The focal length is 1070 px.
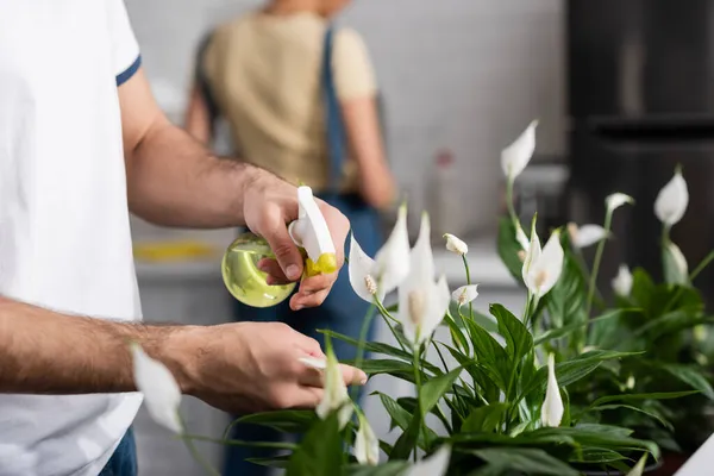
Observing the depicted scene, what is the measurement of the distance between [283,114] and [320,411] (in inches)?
76.2

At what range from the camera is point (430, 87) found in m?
3.21

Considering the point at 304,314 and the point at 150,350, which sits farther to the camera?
the point at 304,314

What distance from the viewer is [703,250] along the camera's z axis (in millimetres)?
2438

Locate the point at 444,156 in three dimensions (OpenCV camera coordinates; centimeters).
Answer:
(25, -24, 311)

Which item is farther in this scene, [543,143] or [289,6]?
[543,143]

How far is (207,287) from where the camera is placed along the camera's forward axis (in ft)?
9.28

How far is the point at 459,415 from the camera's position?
0.79 meters

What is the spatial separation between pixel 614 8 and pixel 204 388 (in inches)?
79.0

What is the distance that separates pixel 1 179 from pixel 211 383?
0.46 metres

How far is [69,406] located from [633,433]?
55 centimetres

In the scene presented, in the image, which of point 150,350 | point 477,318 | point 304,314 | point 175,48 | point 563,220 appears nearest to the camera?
point 150,350

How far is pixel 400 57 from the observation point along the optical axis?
3221mm

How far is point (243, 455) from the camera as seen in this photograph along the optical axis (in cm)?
250

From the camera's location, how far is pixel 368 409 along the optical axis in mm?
2613

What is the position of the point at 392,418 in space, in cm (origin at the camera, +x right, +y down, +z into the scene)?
(3, 13, 77)

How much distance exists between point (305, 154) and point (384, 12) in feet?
2.83

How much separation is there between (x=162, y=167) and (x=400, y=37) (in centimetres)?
210

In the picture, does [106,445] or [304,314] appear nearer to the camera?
[106,445]

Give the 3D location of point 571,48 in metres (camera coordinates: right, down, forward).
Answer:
(0.51, -0.45, 2.55)

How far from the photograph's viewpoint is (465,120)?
10.5 ft

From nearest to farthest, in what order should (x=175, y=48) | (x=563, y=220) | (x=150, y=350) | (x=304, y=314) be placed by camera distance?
(x=150, y=350)
(x=304, y=314)
(x=563, y=220)
(x=175, y=48)

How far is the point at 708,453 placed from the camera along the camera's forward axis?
750 mm
